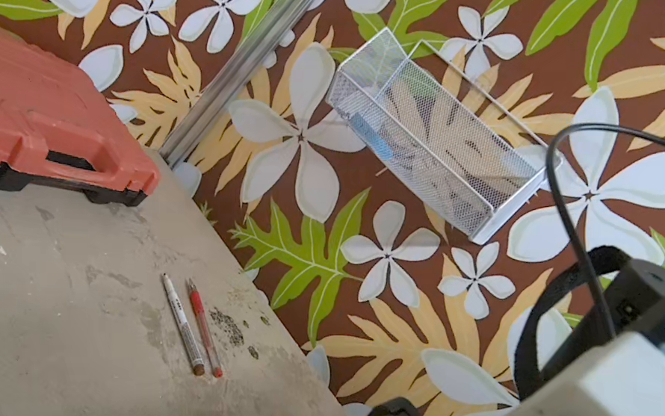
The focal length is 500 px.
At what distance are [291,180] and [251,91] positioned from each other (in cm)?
16.5

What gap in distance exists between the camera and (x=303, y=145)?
2.752 ft

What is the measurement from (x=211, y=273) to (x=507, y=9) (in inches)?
20.53

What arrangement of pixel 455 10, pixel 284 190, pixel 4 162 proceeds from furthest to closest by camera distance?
1. pixel 284 190
2. pixel 455 10
3. pixel 4 162

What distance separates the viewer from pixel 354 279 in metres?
0.782

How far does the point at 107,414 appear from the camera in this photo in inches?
13.42

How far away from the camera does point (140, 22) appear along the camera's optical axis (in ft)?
2.239

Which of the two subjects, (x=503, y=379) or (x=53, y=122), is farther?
(x=503, y=379)

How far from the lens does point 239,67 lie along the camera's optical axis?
86.9 cm

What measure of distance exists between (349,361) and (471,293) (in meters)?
0.205

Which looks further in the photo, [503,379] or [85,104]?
[503,379]

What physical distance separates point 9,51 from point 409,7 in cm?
54.2

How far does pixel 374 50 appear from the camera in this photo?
2.383 feet

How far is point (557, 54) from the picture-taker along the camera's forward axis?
28.85 inches

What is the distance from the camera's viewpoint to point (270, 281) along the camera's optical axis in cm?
82.8

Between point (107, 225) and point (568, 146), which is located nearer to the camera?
point (107, 225)

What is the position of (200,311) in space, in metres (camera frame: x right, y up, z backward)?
(-0.150, -0.110, -0.544)

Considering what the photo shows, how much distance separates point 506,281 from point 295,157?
36.6 cm

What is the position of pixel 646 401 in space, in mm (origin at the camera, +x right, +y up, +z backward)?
(57, -33, -94)

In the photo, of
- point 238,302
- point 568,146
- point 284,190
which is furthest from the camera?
point 284,190

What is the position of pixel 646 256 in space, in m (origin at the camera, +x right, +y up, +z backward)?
(0.383, -0.062, -0.668)

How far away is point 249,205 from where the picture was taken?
85.8 centimetres

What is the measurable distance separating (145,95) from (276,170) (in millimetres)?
229
